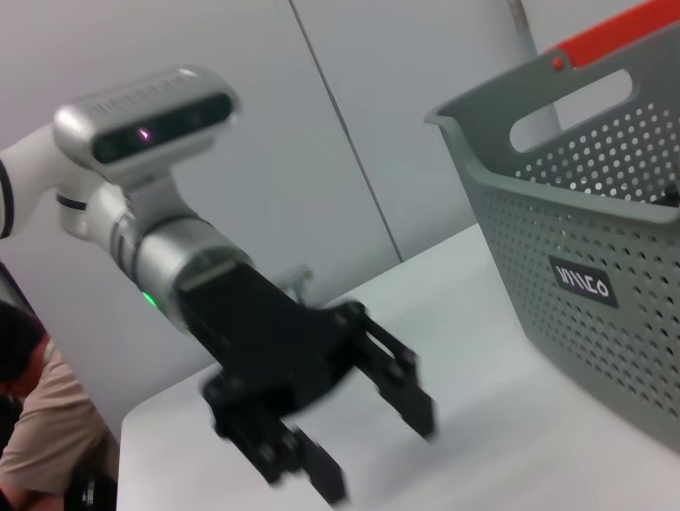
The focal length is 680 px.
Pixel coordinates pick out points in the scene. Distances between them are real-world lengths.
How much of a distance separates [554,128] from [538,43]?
0.369 ft

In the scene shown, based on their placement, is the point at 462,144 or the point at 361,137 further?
the point at 361,137

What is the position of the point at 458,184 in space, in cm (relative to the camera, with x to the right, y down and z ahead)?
(14.9, -8.9, 85.5)

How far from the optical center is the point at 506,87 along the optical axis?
52.0cm

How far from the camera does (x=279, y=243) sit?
0.80 m

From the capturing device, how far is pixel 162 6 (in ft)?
2.34

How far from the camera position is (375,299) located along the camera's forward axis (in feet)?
2.47

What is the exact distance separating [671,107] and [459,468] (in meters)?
0.34

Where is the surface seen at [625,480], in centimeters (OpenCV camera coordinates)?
(15.8, 12.4, 37.9)

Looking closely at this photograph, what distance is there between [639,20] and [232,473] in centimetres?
48.0

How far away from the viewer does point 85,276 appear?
74.8 centimetres

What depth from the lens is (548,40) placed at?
788mm

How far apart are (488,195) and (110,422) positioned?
1.758 ft

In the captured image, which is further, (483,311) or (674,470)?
(483,311)

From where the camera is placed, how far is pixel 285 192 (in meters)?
0.79

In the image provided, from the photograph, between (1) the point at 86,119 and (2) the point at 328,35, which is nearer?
(1) the point at 86,119

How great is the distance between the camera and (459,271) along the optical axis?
723 mm
